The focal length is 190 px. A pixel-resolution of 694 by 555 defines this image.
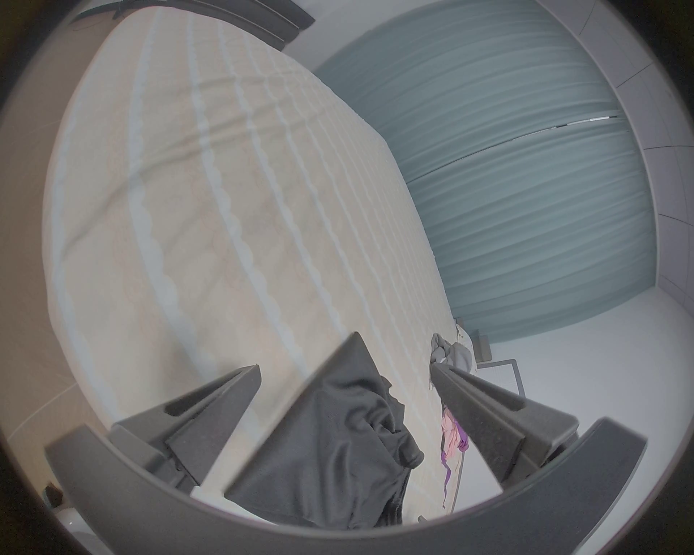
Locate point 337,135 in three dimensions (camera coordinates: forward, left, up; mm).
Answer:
(419, 23, 374)

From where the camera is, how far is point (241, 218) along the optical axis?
0.541 ft

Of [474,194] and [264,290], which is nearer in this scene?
[264,290]

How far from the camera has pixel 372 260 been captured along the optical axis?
0.374 m

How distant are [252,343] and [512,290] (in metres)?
1.909

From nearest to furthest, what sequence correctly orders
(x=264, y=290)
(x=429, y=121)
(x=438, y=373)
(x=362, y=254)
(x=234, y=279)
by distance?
(x=438, y=373) < (x=234, y=279) < (x=264, y=290) < (x=362, y=254) < (x=429, y=121)

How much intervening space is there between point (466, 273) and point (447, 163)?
0.927 meters

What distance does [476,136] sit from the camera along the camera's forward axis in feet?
3.416

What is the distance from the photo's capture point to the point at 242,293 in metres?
0.150

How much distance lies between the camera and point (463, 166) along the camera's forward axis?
3.883 feet

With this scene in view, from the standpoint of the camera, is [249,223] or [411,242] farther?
[411,242]

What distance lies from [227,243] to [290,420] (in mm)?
168

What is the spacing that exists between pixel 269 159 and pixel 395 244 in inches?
15.97

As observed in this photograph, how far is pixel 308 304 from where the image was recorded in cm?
20.9

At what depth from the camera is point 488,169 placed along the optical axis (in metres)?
1.096

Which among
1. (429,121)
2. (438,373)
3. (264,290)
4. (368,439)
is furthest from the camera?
(429,121)

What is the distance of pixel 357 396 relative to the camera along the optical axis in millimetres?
206

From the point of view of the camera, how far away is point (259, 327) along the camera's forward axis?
154 mm

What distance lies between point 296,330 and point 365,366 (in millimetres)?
108

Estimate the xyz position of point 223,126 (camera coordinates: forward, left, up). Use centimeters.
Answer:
(16.0, 14.5, 18.0)

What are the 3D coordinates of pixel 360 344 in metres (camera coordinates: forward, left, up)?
(0.245, -0.020, -0.090)

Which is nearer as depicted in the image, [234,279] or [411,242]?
[234,279]

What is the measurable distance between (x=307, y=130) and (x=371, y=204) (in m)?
0.231
